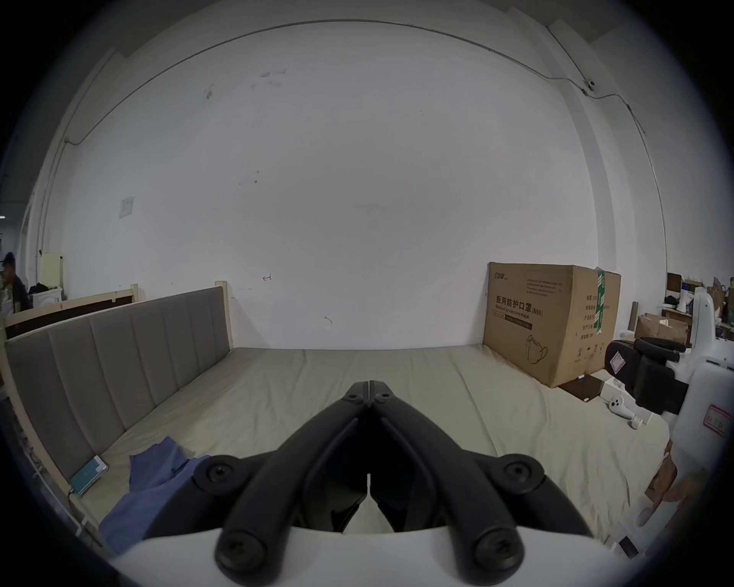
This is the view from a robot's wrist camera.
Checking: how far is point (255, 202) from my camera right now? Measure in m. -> 1.021 m
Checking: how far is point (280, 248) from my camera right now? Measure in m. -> 1.065 m
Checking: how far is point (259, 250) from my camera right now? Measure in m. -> 1.057 m
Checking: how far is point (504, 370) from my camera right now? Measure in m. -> 0.825 m
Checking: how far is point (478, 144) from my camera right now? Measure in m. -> 1.048 m
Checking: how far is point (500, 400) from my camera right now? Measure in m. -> 0.610 m
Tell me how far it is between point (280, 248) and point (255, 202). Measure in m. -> 0.306 m
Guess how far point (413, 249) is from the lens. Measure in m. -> 1.117 m
